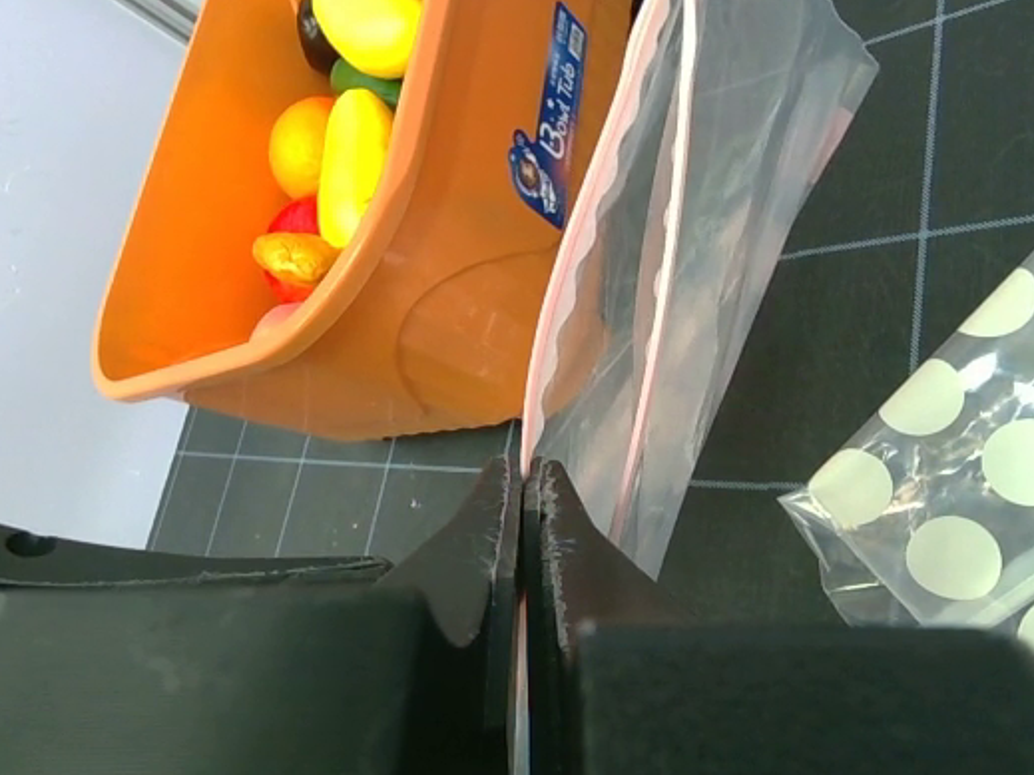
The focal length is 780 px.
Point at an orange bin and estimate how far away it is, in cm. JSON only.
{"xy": [409, 341], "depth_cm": 32.3}
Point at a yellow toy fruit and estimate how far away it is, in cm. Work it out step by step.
Location: (299, 132)
Endpoints: (287, 194), (305, 101)
Apparent size = √((305 - 287)² + (194 - 101)²) = 95 px
Physical size ≈ 6.1 cm
Depth = focal length · physical size / apparent size = 780 · 6.1 / 95 = 50.1 cm
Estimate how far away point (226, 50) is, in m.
0.52
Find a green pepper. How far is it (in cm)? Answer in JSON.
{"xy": [347, 74], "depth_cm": 49.8}
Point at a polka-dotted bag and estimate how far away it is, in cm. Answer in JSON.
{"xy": [999, 501], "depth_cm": 26.0}
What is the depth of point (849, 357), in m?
0.32
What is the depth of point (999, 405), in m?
0.27
